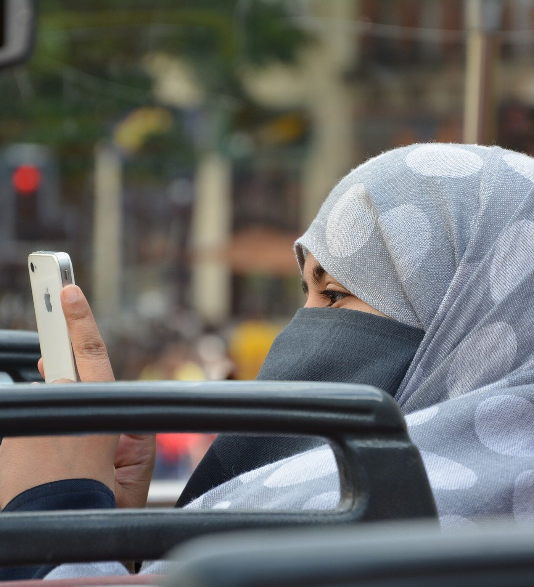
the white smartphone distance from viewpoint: 107.6 centimeters
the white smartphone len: 10.3 centimeters
